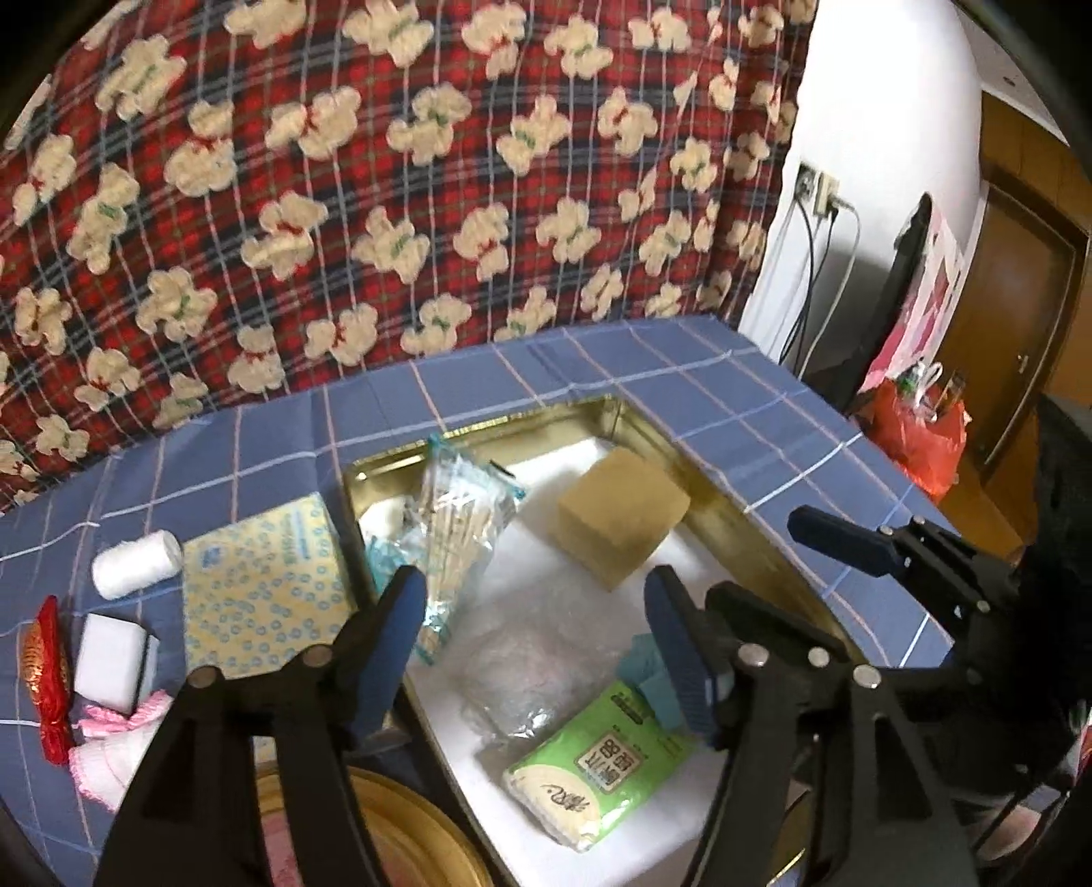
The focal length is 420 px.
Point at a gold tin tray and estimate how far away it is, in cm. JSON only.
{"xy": [744, 546], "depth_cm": 22.1}
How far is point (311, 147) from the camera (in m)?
0.212
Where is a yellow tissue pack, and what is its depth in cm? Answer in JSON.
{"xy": [267, 580], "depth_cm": 15.8}
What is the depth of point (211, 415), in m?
0.310
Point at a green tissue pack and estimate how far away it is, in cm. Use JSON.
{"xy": [601, 765], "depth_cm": 13.6}
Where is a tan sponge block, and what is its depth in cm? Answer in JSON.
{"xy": [625, 519], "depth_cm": 21.9}
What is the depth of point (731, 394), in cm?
41.1
